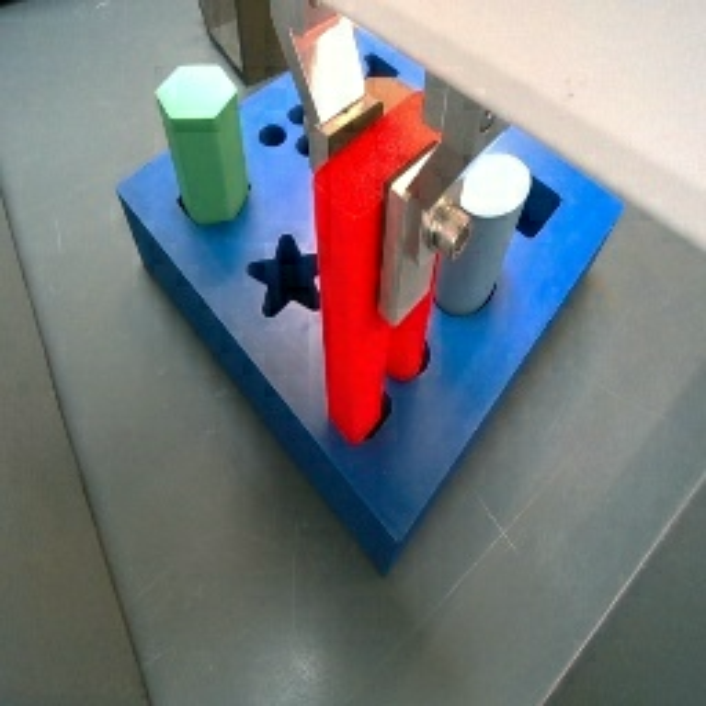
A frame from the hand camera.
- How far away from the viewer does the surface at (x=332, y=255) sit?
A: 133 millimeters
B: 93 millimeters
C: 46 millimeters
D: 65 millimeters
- A
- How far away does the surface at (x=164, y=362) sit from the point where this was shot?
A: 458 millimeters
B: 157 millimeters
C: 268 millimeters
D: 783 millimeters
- C
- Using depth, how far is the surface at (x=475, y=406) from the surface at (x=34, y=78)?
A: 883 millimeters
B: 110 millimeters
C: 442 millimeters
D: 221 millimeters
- C
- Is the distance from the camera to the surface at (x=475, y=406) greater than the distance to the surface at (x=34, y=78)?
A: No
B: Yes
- A
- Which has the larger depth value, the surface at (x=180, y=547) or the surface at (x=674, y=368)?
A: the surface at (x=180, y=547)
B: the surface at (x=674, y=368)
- B
